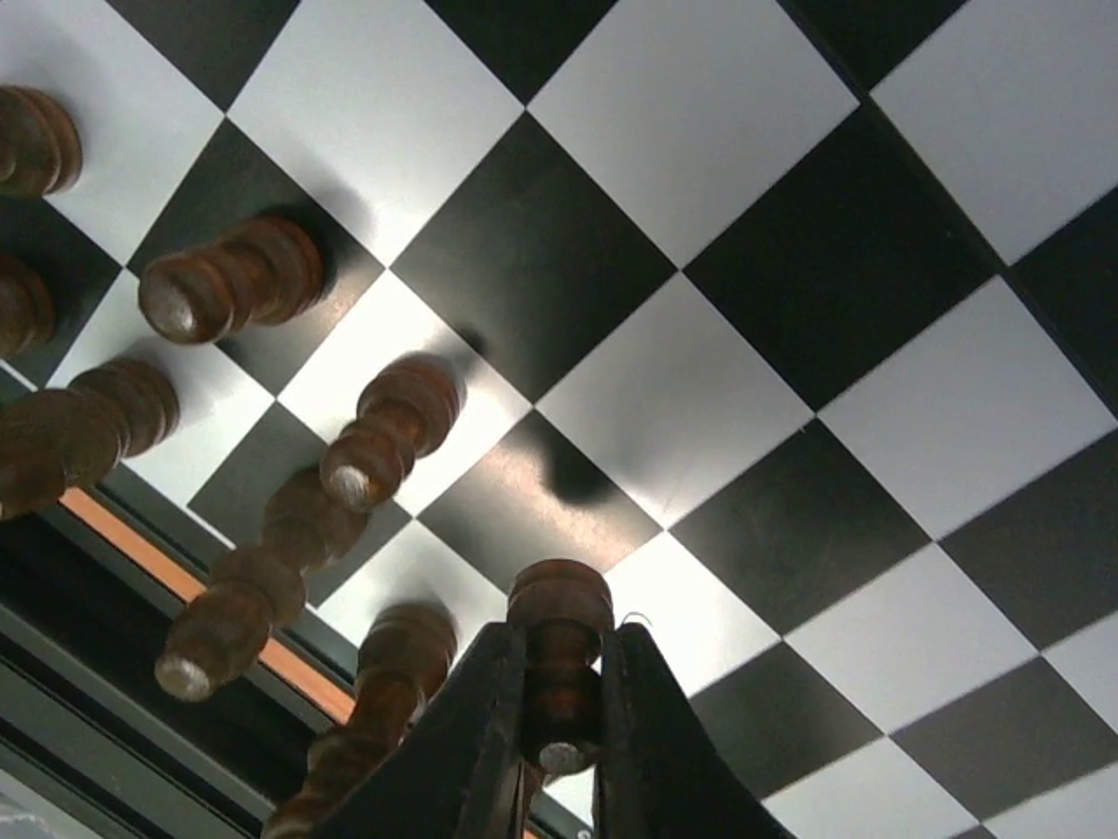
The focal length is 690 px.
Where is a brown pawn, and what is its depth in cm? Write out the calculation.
Pixel: (257, 275)
Endpoints: (213, 242), (248, 322)
Apparent span = √((248 - 213)² + (322 - 242)²) = 87 px
Real span ≈ 1.1 cm
Depth = focal length · real span / apparent span = 690 · 1.1 / 87 = 8.7 cm
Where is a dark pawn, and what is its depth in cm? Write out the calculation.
Pixel: (41, 147)
Endpoints: (41, 91), (41, 194)
Apparent span = 194 - 91 = 103 px
Real span ≈ 1.5 cm
Depth = focal length · real span / apparent span = 690 · 1.5 / 103 = 10.0 cm
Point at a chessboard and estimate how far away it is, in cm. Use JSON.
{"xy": [759, 270], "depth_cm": 10.0}
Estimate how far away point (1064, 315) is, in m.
0.097
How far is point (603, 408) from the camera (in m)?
0.111
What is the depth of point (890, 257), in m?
0.097
